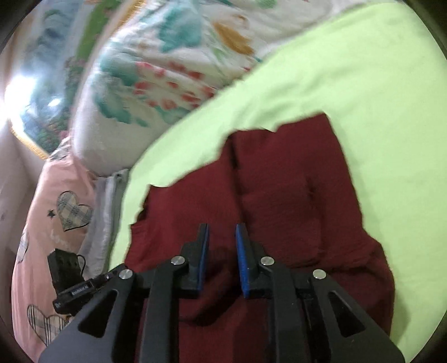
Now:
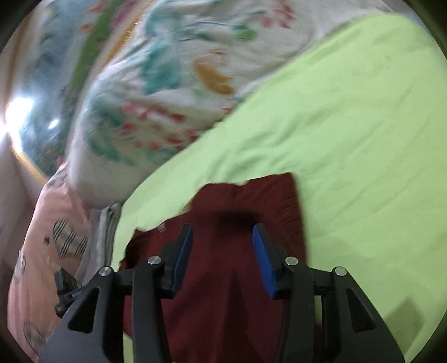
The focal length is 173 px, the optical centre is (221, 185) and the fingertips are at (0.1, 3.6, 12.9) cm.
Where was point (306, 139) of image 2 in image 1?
[332, 90]
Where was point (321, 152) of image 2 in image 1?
[349, 100]
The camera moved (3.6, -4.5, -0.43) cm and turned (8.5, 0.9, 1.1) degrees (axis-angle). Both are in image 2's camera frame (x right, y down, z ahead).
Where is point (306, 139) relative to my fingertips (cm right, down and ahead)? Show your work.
Match in image 1: (332, 90)
Lens distortion: too large to triangulate
Depth by eye ~ 18.7 cm
Right of the camera ~ 10.4 cm
Down from the camera ~ -5.6 cm
From the fingertips = (right, down, depth) - fingertips = (10.4, -5.6, 18.7) - (0.1, 3.6, 12.9) = (10.3, -9.2, 5.8) cm
Between the fingers? no
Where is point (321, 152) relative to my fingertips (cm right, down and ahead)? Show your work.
Match in image 1: (349, 100)
Lens distortion: too large to triangulate
Depth by eye ~ 16.2 cm
Right of the camera ~ 10.9 cm
Down from the camera ~ -3.5 cm
From the fingertips = (right, down, depth) - fingertips = (10.9, -3.5, 16.2) - (0.1, 3.6, 12.9) = (10.8, -7.1, 3.3) cm
Between the fingers? no
